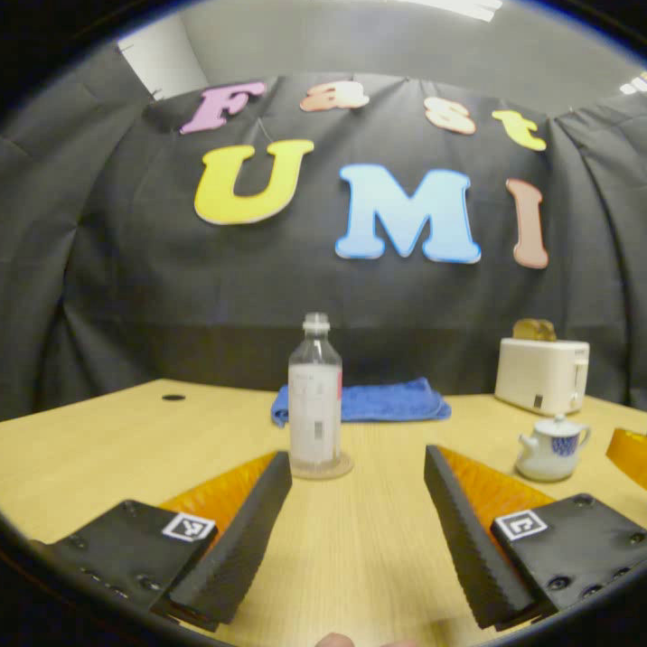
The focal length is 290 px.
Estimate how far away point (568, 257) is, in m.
0.715
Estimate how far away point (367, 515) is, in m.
0.227
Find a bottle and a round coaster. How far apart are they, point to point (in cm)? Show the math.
Bottle: at (316, 363), depth: about 32.0 cm
Round coaster: at (332, 469), depth: about 32.3 cm
Offset across the image: about 15.8 cm
Depth offset = 32.3 - 32.0 = 0.3 cm
Straight-line distance = sqrt(offset across the image^2 + depth offset^2) = sqrt(15.8^2 + 0.3^2) = 15.8 cm
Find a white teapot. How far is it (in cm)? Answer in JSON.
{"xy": [553, 445], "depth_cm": 24.0}
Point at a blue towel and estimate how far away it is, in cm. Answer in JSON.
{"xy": [405, 401], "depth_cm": 57.8}
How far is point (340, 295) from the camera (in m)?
0.684
